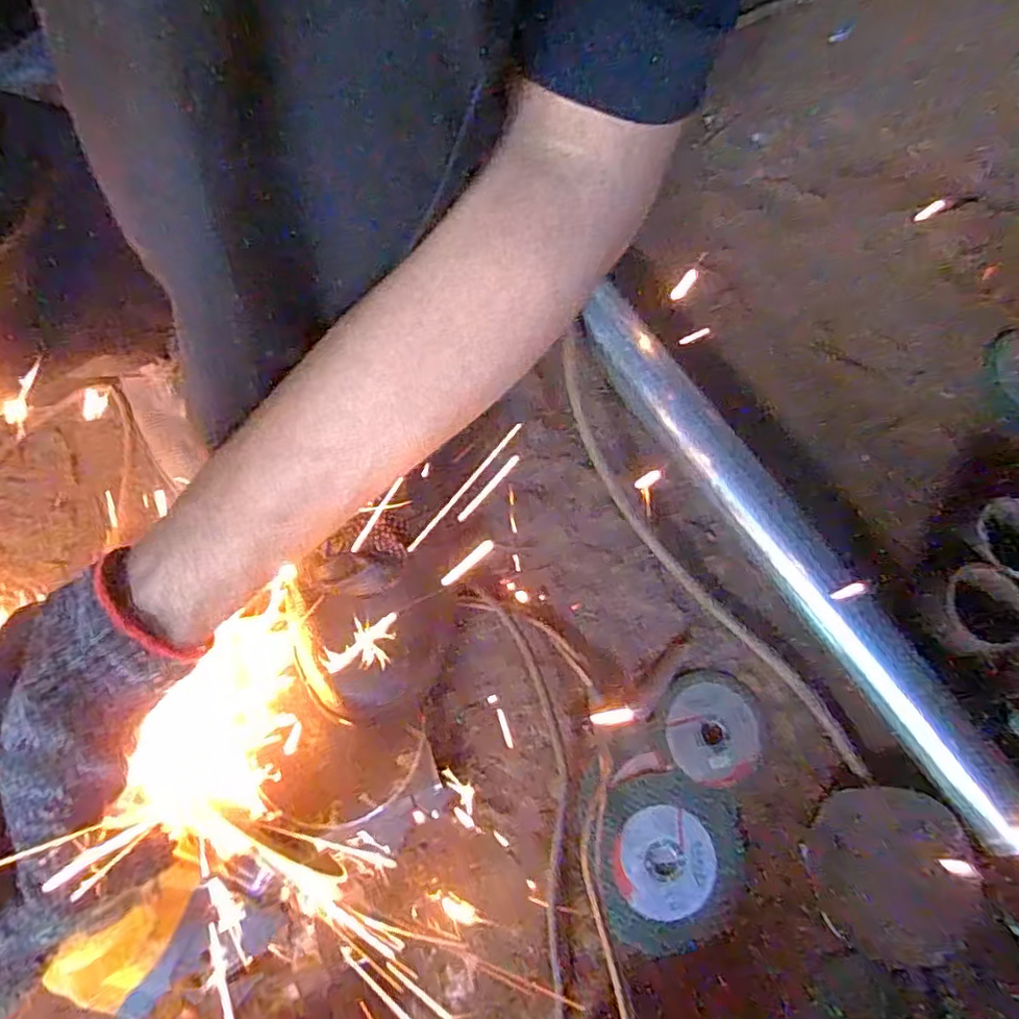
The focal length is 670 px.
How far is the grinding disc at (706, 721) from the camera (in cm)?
46.4
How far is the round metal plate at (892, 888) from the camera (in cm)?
44.0
